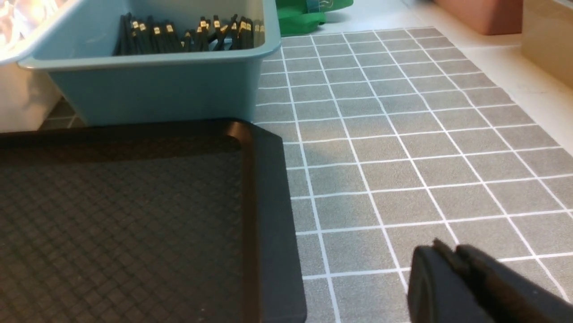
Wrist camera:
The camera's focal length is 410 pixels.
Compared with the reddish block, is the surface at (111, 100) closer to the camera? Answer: Yes
